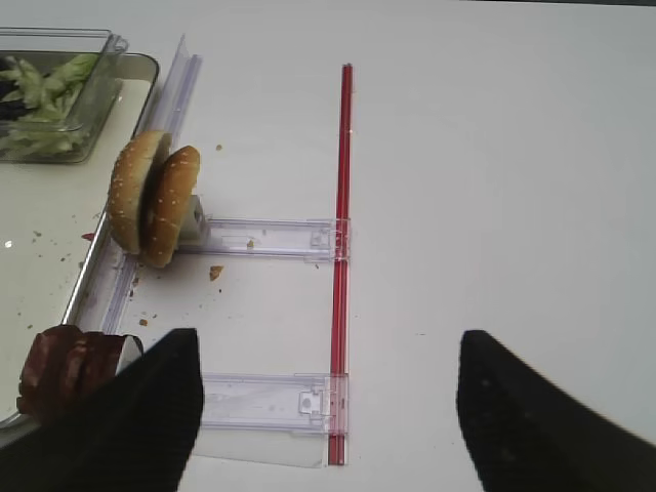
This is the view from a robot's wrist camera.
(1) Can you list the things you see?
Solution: I see bun halves, a dark reddish-brown item, leafy greens in a clear container, clear plastic pieces, a red strip, scattered crumbs and two dark gripper fingers.
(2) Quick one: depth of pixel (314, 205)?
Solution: 43.1 cm
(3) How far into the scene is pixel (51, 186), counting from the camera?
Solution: 43.5 cm
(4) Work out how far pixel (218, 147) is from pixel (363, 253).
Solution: 17.7 cm
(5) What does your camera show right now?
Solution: A white work surface with a red strip and clear plastic pieces, burger buns and a dark reddish-brown item at the left, and a clear container of leafy greens in the upper left corner.
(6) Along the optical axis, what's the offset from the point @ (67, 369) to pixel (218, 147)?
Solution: 18.7 cm
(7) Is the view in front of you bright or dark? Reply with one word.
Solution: Bright
